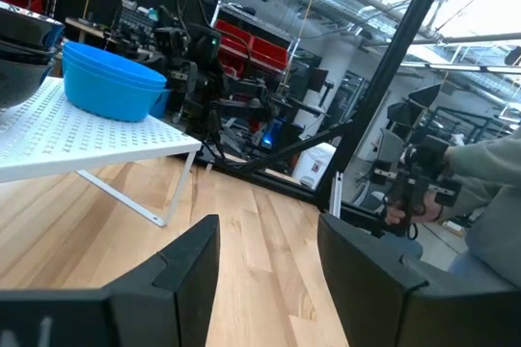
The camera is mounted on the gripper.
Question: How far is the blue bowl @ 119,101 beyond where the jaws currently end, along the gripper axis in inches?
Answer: It's 9.9 inches.

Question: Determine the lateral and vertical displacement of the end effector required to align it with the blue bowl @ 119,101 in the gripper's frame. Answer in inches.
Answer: Needs 5.8 inches to the left and 0.6 inches up to point at the blue bowl @ 119,101.

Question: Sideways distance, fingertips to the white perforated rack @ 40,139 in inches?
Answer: Looks like 6.7 inches to the left.

